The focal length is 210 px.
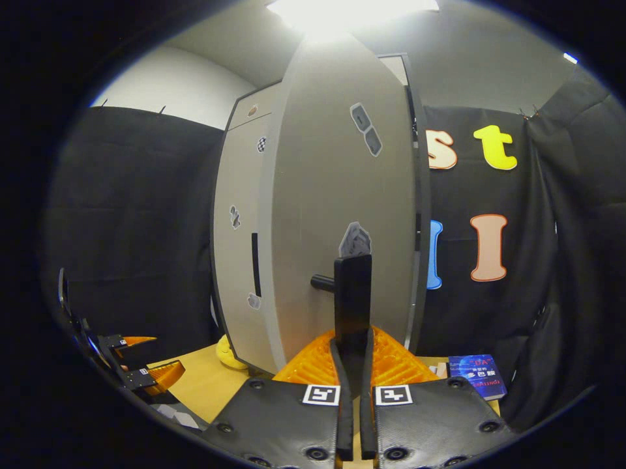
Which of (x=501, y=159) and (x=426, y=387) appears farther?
(x=501, y=159)

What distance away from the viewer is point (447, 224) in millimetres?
733

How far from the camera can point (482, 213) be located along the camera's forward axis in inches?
26.01

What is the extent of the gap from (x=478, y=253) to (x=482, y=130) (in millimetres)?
696

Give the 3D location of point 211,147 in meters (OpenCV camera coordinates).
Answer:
(-0.550, -0.501, 0.923)

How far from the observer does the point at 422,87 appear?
80.4cm

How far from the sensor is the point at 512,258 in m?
0.58

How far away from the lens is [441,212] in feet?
2.46

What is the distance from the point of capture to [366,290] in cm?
12.9

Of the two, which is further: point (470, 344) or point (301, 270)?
point (470, 344)

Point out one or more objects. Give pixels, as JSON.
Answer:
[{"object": "yellow plush toy", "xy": [227, 352]}]

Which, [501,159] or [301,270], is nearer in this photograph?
[301,270]

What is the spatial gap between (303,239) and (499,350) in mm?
1092

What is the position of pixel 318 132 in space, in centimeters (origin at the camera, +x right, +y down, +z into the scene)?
(0.1, -10.0, 16.4)

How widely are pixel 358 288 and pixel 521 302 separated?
0.98 metres

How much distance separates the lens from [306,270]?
159 millimetres

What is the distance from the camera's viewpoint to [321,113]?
0.535 feet

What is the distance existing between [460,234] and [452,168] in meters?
0.34
